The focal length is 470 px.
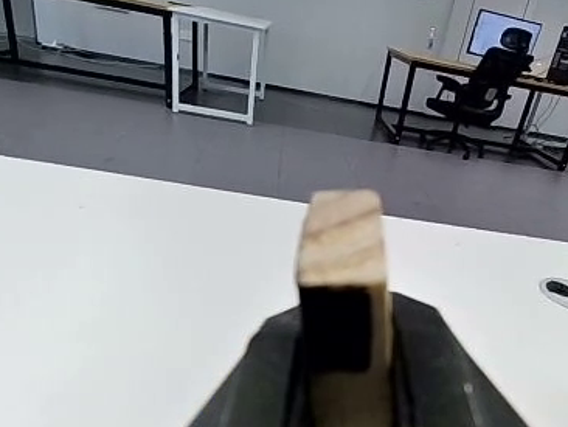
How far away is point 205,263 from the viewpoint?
360 mm

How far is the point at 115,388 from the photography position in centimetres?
23.4

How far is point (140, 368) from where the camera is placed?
9.80 inches

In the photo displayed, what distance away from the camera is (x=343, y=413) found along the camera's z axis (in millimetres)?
69

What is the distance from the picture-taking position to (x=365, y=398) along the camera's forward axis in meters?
0.07

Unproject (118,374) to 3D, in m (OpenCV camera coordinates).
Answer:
(-0.087, 0.085, 0.242)

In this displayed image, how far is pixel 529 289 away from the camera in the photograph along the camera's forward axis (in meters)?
0.39

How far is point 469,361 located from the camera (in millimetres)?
67

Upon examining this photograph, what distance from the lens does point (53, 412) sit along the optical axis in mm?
216

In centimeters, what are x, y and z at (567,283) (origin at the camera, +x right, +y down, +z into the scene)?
(25.7, 6.2, 40.7)

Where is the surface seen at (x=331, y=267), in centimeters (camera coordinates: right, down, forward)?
(0.7, 0.8, 6.5)

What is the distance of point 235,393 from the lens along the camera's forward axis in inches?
2.56
